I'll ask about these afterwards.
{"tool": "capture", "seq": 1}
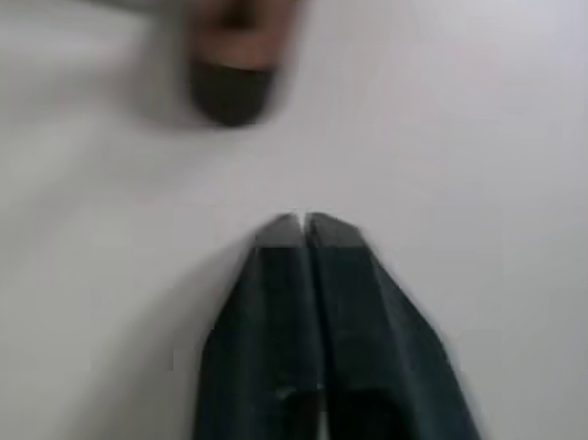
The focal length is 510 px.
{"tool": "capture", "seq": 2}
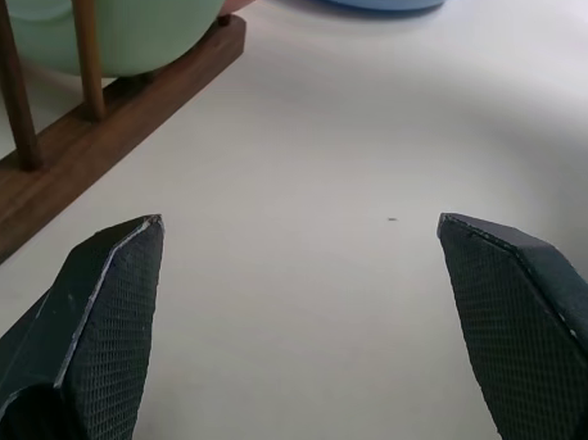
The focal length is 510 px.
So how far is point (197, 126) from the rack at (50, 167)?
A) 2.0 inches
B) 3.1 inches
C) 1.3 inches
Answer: B)
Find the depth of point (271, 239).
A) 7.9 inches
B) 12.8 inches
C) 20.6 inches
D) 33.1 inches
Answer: A)
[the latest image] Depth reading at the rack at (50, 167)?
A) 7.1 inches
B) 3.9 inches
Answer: A)
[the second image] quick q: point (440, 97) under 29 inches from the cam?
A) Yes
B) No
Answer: A)
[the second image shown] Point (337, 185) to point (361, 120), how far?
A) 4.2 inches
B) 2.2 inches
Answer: B)
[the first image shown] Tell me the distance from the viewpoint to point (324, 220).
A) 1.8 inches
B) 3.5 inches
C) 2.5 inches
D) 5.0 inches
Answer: B)
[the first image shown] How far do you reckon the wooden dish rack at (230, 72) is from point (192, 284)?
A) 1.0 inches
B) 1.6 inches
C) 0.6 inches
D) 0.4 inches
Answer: B)
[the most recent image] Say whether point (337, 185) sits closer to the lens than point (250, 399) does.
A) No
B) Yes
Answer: A)
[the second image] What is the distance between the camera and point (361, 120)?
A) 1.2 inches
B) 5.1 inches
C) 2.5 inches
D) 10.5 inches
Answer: D)
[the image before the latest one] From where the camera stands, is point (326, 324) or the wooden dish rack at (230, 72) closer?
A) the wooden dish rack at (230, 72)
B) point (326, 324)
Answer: B)
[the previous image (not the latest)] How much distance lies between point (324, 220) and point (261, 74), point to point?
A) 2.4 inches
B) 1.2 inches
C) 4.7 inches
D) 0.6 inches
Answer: B)
